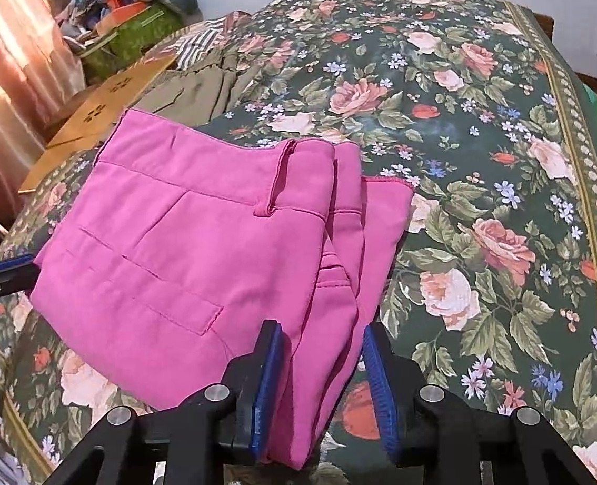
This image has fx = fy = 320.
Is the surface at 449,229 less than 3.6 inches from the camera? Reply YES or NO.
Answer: NO
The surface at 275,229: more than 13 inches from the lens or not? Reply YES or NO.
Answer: NO
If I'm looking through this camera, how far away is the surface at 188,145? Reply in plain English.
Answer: That's 7.1 inches.
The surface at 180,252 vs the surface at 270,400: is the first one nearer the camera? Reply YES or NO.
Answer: NO
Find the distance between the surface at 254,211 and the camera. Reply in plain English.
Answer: Close to 5.7 inches.
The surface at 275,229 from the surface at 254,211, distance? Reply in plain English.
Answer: Around 0.6 inches, point to point.
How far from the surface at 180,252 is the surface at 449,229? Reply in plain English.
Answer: I get 6.0 inches.
